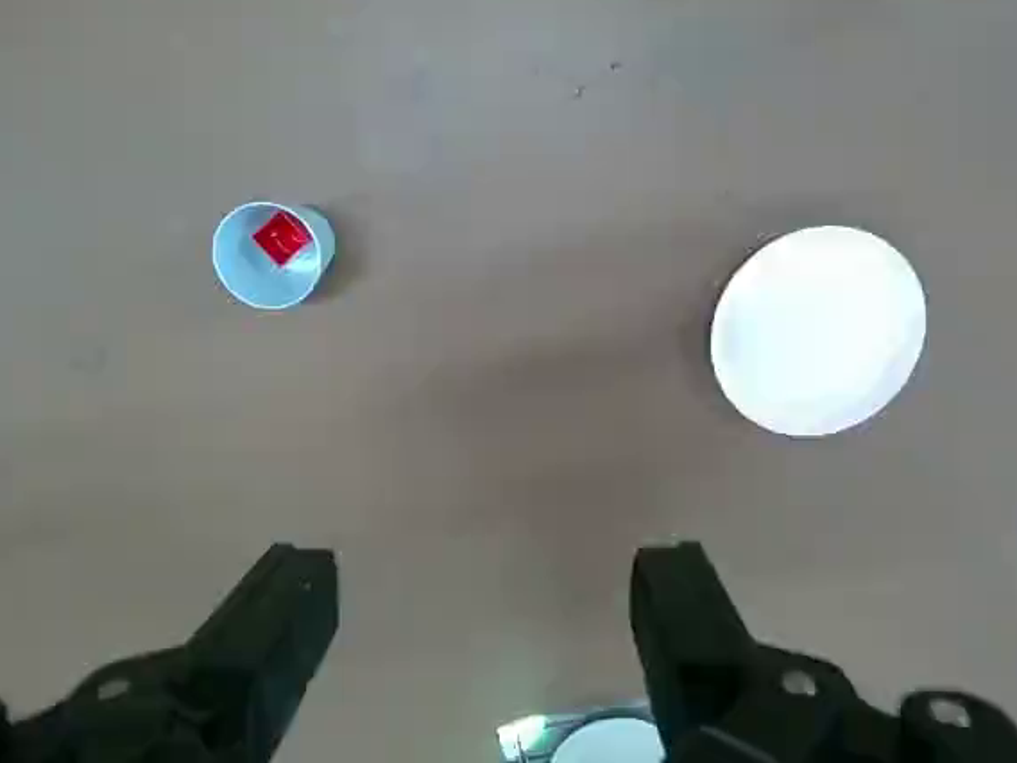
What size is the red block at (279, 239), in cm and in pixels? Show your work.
Actual size ~ 3.6 cm
Opposite edges: (266, 253), (299, 220)
Size in pixels = sqrt((299 - 266)**2 + (253 - 220)**2) = 47 px
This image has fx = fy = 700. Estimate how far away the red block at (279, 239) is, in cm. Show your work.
Distance = focal length * actual size / size in pixels = 700 * 3.6 / 47 = 53.6 cm
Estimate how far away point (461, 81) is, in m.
0.537
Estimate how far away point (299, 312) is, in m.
0.584
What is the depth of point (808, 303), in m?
0.584
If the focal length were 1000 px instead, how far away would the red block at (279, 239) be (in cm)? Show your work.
Distance = focal length * actual size / size in pixels = 1000 * 3.6 / 47 = 76.6 cm
